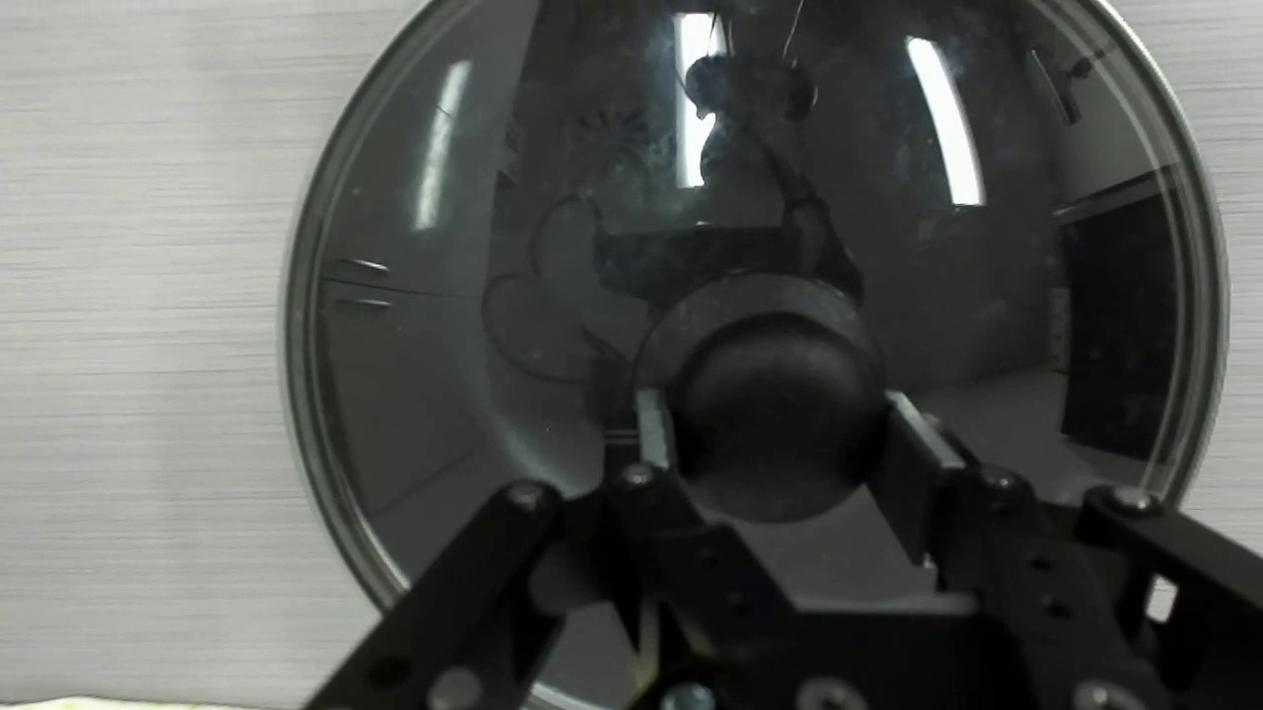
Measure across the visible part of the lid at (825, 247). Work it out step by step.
Actual span ≈ 25.4 cm
Edge pixels: (286, 319), (1210, 197)
Span in the image = √((1210 − 286)² + (319 − 197)²) = 932 px
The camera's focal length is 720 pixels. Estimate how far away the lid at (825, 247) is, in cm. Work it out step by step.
Distance = focal length × actual span / span in the image = 720 × 25.4 / 932 = 19.6 cm
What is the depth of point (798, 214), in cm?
19.5
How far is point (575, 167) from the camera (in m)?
0.195
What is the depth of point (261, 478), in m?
0.338
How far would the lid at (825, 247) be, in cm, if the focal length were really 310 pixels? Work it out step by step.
Distance = focal length × actual span / span in the image = 310 × 25.4 / 932 = 8.4 cm
